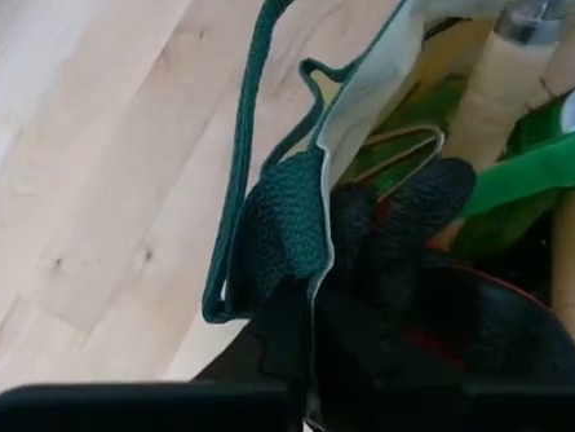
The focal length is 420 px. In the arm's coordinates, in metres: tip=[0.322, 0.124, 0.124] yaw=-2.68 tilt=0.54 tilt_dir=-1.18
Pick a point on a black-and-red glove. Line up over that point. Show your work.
Black-and-red glove: at (418, 219)
Spot straight below the gripper: (268, 293)
Error right in the picture ≈ 0.031 m
Error up in the picture ≈ 0.018 m
Picture right, in the arm's axes = (cos(yaw), sin(yaw)) = (cos(-2.68), sin(-2.68)) = (-0.895, -0.445)
Picture up, in the arm's axes = (-sin(yaw), cos(yaw)) = (0.445, -0.895)
Move = error right × picture right + error up × picture up = 0.031 × (-0.895, -0.445) + 0.018 × (0.445, -0.895) = (-0.020, -0.030) m
New position = tip + move = (0.322, 0.124) + (-0.020, -0.030) = (0.302, 0.094) m
Length of the move = √((-0.020)² + (-0.030)²) = 0.036 m
Lined up before the move (within 0.02 m)? 0.036 ≥ 0.02, so no
